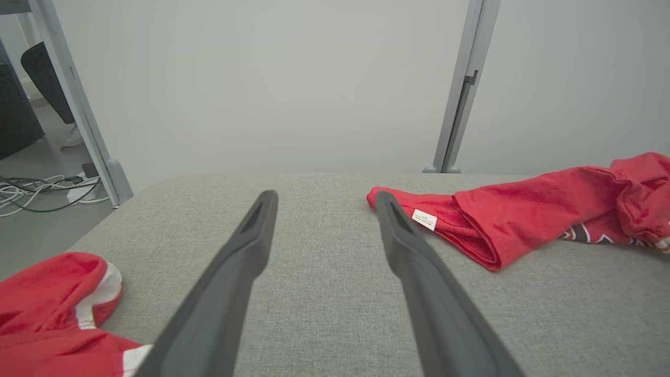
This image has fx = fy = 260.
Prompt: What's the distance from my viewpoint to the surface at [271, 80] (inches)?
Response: Approximately 25.2 in.

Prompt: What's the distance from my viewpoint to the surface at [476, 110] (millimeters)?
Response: Approximately 659 mm.

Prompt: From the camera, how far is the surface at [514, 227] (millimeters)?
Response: Approximately 263 mm.

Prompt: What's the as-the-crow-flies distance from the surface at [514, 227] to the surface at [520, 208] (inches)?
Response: Approximately 1.2 in.

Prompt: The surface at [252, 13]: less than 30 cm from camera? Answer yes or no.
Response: No.

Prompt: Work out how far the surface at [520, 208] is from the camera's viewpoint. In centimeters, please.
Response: Approximately 28.0 cm.

